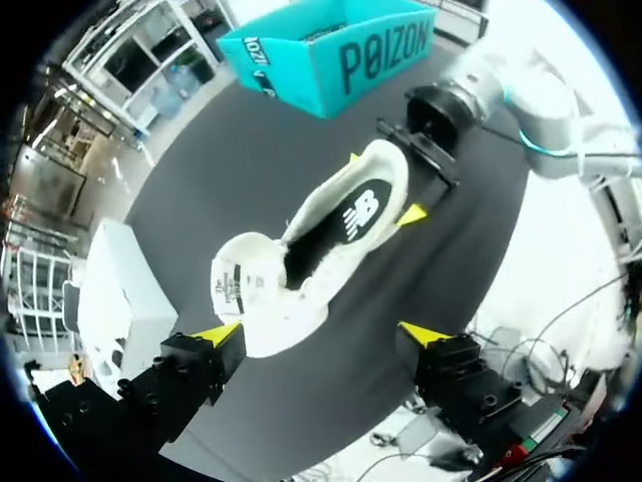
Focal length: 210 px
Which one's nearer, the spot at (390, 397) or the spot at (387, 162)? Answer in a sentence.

Between the spot at (390, 397) and the spot at (387, 162), the one that comes first in depth is the spot at (387, 162).

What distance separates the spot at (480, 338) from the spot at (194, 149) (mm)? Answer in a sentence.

The distance of the spot at (480, 338) from the spot at (194, 149) is about 1272 mm.

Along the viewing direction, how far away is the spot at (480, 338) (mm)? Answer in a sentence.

Relative to the camera, the spot at (480, 338) sits at a depth of 723 mm.

